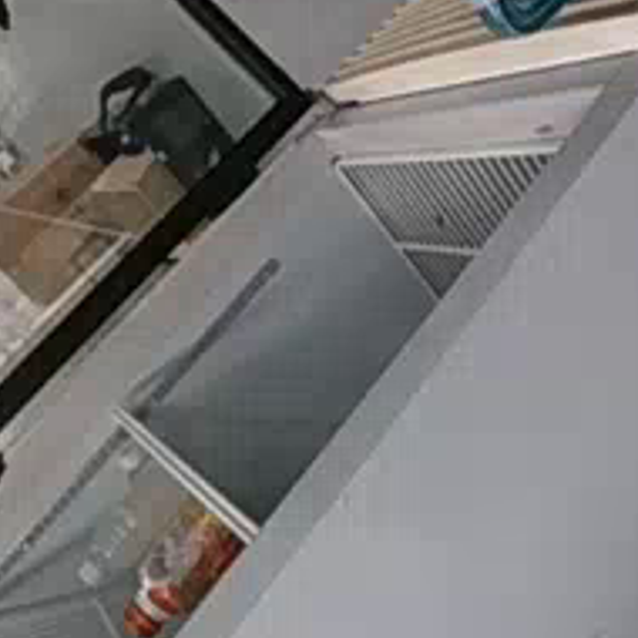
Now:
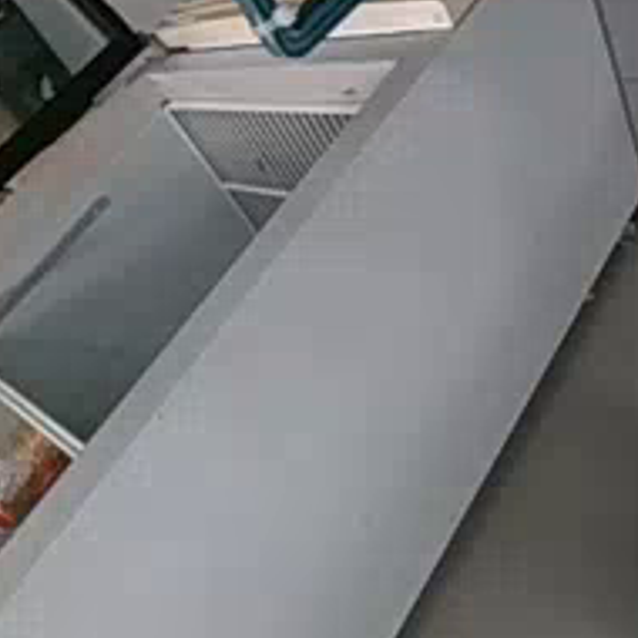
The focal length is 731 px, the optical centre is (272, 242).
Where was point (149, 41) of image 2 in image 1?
[318, 98]
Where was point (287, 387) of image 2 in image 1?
[494, 467]
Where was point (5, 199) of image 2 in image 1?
[172, 268]
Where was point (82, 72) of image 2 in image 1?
[246, 136]
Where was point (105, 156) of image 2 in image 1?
[275, 217]
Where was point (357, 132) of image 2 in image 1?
[565, 163]
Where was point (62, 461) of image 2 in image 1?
[233, 544]
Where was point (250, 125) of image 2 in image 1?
[428, 178]
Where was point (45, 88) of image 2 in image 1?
[212, 158]
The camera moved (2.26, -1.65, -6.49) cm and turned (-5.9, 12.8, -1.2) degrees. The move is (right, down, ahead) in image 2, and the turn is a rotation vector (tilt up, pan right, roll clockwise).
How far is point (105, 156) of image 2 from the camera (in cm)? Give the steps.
Match in image 1: (275, 217)
Lens distortion: small
With the camera's turn undone = (275, 217) rotated by (5.9, -12.8, 1.2) degrees = (110, 138)
Shift in y = 138 - 156 = -18 px
Pixels from centre = 138 - 242 = -104 px
Depth = (focal length * move down - pixels from centre * move ahead) / shift = (731 * (-1.65) - (-104) * (-6.49)) / (-18) = (-1206.15 - 674.96) / (-18) = -1881.11 / (-18) = 104.5 cm
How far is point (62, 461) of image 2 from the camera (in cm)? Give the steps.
Match in image 1: (233, 544)
Lens distortion: small
With the camera's turn undone = (233, 544) rotated by (5.9, -12.8, 1.2) degrees = (63, 466)
Shift in y = 466 - 461 = 5 px, too small to triangulate
Depth by eye: about 74.7 cm
